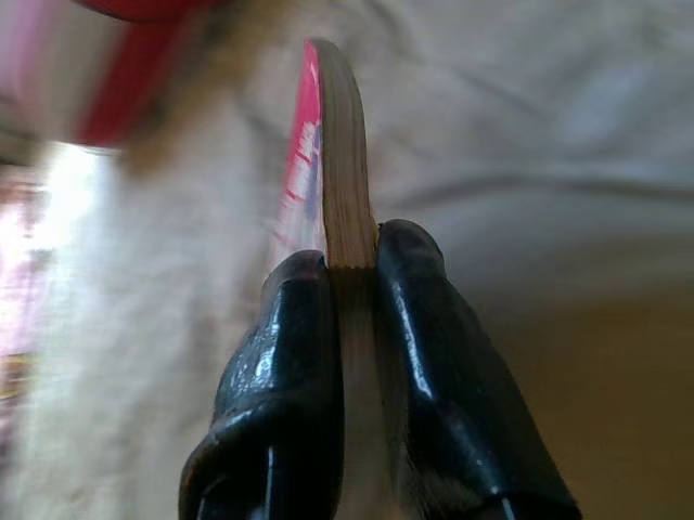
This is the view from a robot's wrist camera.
[INFO] the spot at (409, 316) distance from viewpoint: 66 millimetres
[INFO] distance between the spot at (409, 316) and the spot at (336, 251): 28 millimetres
[INFO] camera range to the spot at (46, 283): 864 millimetres
[INFO] farther from viewpoint the spot at (336, 251) vs the spot at (85, 495): The spot at (85, 495)
[INFO] spatial distance the spot at (85, 495) to the spot at (345, 257): 521 millimetres
